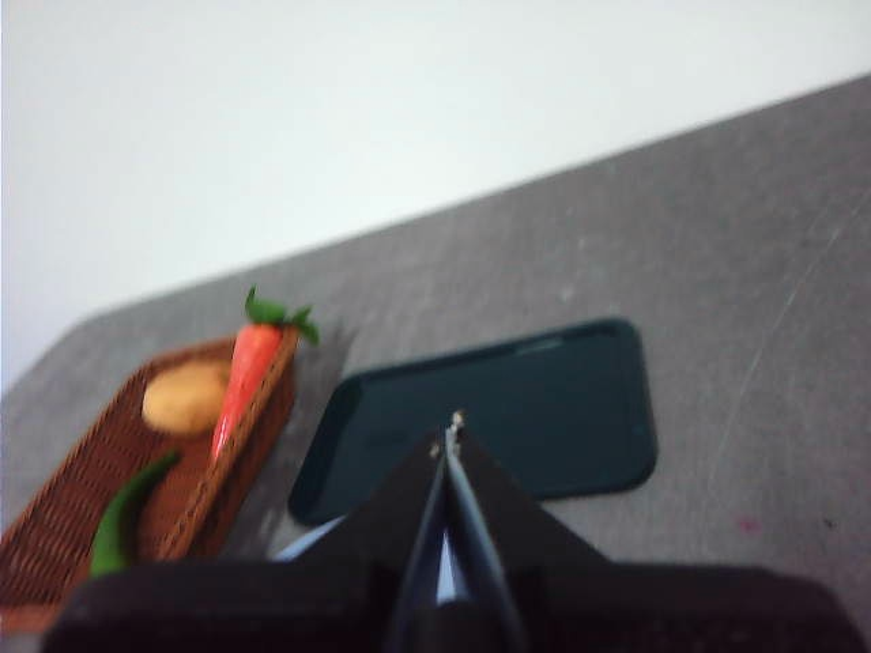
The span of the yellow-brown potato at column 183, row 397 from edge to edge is 6.9 cm.
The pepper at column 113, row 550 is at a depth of 45.8 cm.
